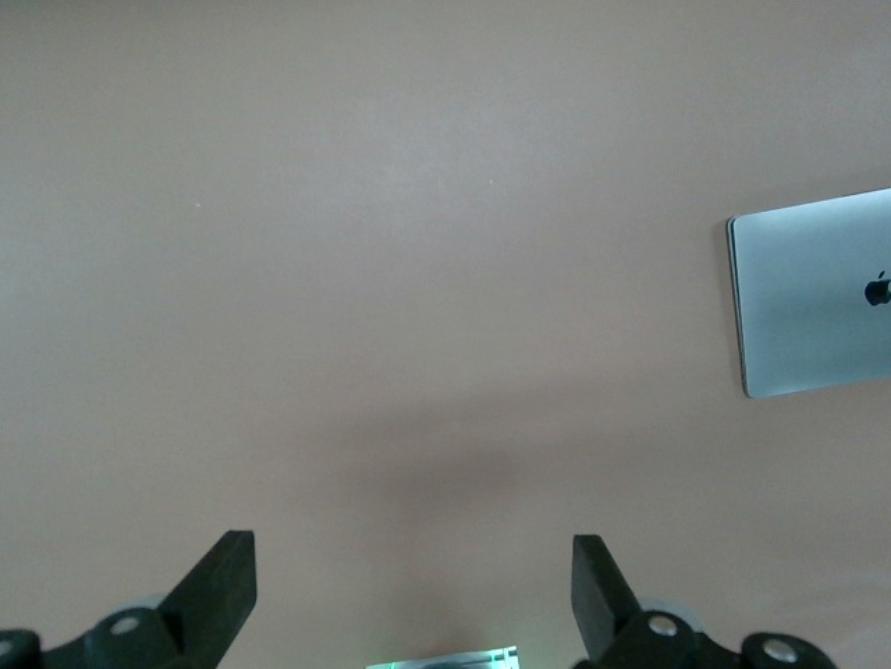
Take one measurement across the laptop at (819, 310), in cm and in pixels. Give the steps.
Real span: about 20.8 cm
Edges: (808, 204), (827, 386)
Span in the image = sqrt((827 - 808)^2 + (386 - 204)^2) = 183 px
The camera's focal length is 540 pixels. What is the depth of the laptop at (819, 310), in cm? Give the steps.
Depth = focal length * real span / span in the image = 540 * 20.8 / 183 = 61.4 cm
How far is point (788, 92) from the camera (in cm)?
57.7
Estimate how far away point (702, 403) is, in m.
0.627
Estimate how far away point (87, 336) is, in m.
0.625
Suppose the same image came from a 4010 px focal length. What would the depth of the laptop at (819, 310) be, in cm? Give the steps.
Depth = focal length * real span / span in the image = 4010 * 20.8 / 183 = 455.8 cm
